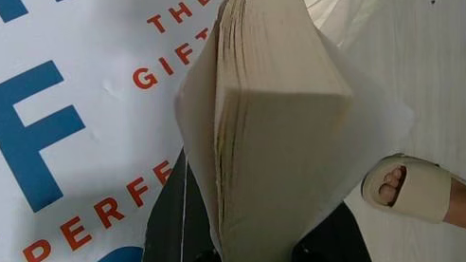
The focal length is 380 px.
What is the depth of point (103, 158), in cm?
11.5
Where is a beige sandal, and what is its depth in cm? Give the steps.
Position in the image: (422, 198)
Edges: (413, 216), (428, 160)
Apparent size = sqrt((428 - 413)^2 + (216 - 160)^2) = 58 px
True size ≈ 10.4 cm
Depth = focal length * true size / apparent size = 380 * 10.4 / 58 = 68.1 cm
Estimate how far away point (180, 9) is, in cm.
14.0
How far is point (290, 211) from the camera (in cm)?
6.4
